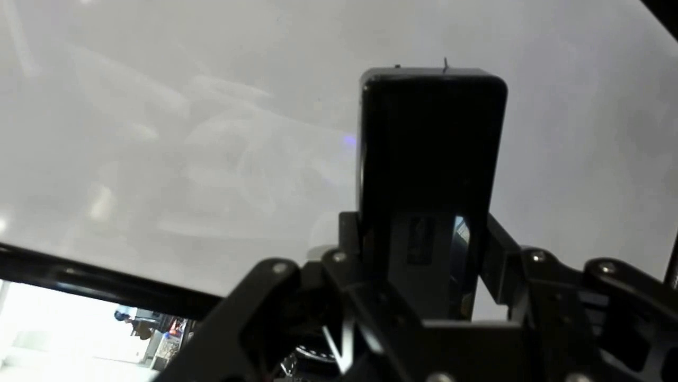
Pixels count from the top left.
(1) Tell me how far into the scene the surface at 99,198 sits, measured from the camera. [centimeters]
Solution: The depth is 30.0 cm.
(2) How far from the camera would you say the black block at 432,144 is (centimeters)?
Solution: Looks like 13.5 cm.
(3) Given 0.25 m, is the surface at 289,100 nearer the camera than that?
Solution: No.
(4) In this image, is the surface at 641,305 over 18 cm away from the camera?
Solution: No.
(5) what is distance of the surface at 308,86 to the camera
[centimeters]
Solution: Maybe 35.7 cm.
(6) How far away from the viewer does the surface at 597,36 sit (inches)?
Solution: Approximately 19.2 in.
